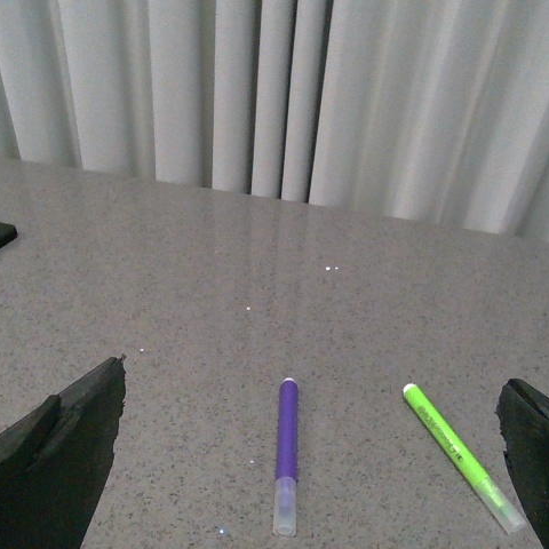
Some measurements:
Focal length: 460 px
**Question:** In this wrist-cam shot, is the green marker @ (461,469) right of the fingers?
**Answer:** Yes

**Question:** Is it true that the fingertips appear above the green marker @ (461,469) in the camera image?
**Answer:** Yes

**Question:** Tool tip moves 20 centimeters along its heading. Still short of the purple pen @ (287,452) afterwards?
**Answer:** No

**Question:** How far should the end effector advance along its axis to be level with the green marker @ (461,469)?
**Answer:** 146 millimeters

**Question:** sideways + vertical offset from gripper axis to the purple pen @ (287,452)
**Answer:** Right 5 millimeters and down 209 millimeters

